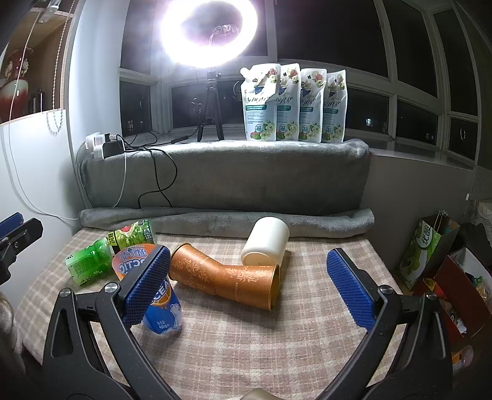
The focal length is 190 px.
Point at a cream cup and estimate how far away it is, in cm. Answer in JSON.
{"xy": [266, 246], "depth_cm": 29.2}
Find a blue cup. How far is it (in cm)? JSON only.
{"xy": [163, 305], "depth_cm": 17.8}
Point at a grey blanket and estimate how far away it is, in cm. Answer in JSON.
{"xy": [246, 178], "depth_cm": 41.8}
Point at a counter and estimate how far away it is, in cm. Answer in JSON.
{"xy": [277, 345], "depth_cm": 18.9}
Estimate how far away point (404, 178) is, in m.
0.388
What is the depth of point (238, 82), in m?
1.007
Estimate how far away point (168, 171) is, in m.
0.418
